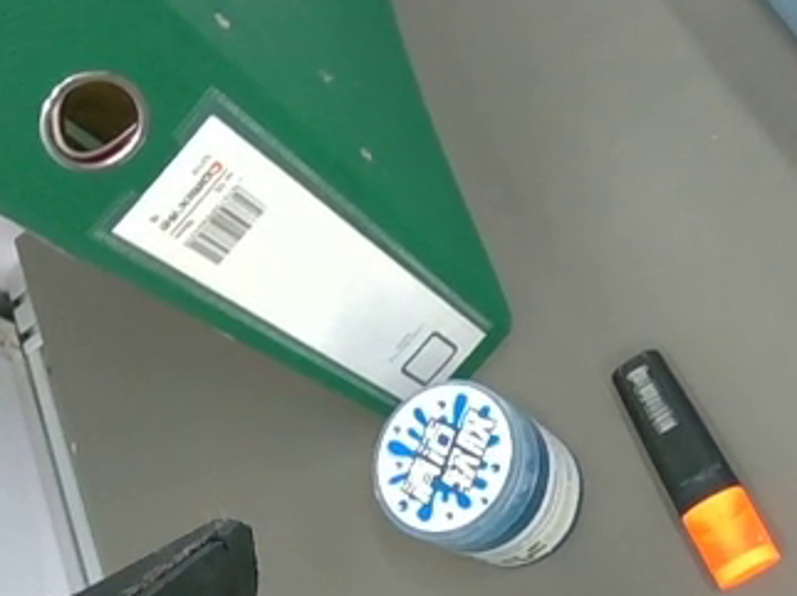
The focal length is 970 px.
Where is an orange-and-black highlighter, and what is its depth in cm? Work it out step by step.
Pixel: (721, 520)
Endpoints: (635, 356), (751, 578)
Apparent size = sqrt((751 - 635)^2 + (578 - 356)^2) = 250 px
Real size ≈ 10.6 cm
Depth = focal length * real size / apparent size = 970 * 10.6 / 250 = 41.1 cm
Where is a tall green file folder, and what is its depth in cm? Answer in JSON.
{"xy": [122, 30], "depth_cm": 25.5}
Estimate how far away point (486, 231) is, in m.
0.484
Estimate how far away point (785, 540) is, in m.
0.382
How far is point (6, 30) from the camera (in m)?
0.236
